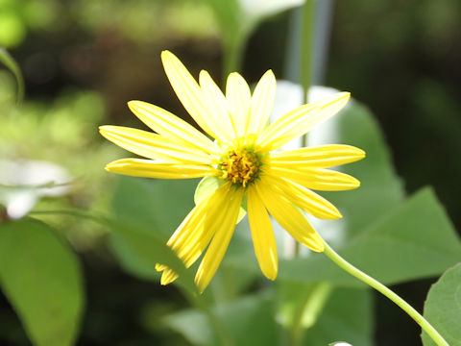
### How far from the camera would you say the yellow petal @ (158, 169) is?
~0.238 m.

